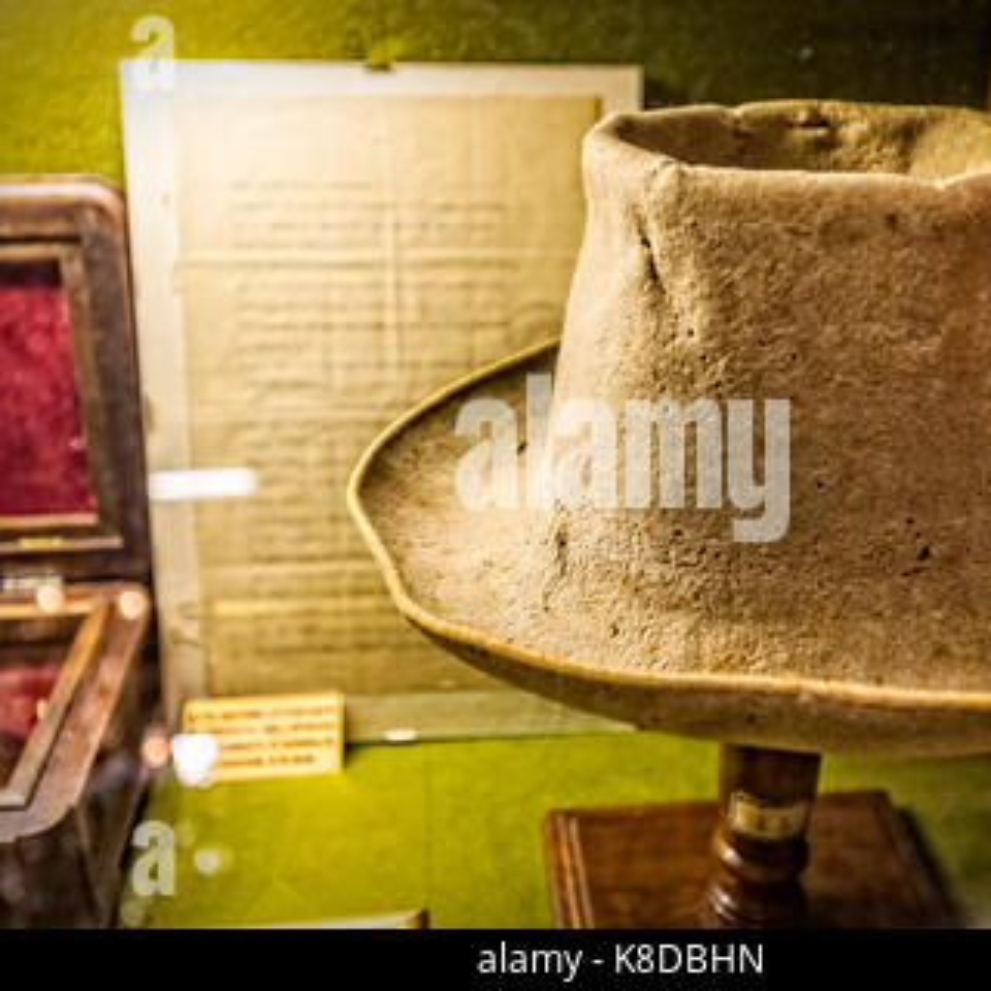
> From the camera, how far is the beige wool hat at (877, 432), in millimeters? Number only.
648
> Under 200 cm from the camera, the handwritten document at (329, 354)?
yes
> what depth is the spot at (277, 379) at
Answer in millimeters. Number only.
888
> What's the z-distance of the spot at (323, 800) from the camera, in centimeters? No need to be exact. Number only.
90
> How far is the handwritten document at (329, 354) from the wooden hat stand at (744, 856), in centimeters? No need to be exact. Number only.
30
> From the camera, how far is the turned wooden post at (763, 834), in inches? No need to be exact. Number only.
31
